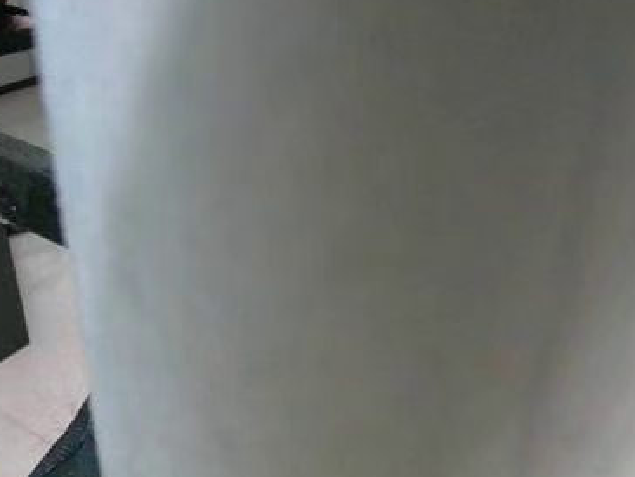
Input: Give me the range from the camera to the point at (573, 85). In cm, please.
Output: That's 5 centimetres.
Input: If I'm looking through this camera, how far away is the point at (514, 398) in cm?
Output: It's 5 centimetres away.
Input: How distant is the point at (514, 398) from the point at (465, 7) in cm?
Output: approx 3 centimetres
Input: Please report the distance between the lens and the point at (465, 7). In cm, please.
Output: It's about 5 centimetres away.
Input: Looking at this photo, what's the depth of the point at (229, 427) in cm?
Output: 6 centimetres or so.
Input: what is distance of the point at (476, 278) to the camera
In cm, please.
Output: The point at (476, 278) sits about 5 centimetres away.
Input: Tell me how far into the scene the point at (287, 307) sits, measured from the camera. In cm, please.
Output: It's roughly 5 centimetres from the lens.
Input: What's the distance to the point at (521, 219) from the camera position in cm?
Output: Around 5 centimetres.
